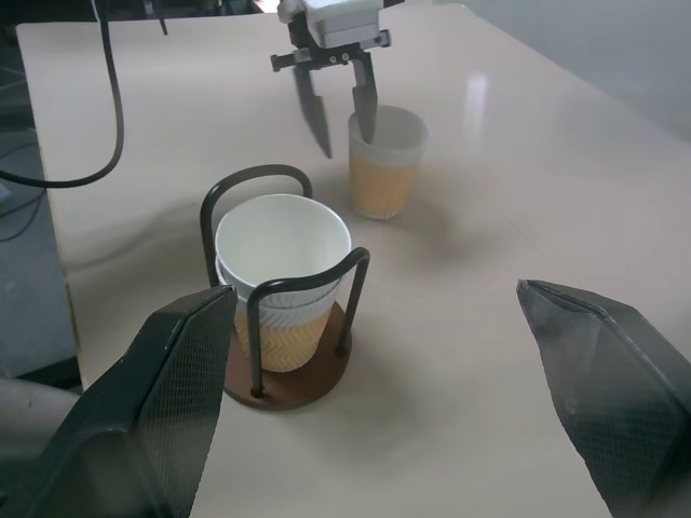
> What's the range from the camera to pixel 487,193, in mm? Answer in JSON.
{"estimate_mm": 459}
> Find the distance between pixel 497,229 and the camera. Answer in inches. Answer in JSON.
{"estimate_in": 16.7}
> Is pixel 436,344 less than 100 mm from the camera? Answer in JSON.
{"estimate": false}
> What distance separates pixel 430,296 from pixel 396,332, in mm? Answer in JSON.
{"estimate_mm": 50}
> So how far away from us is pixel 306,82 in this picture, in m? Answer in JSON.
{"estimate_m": 0.351}
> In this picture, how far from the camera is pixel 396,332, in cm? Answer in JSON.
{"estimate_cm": 32.3}
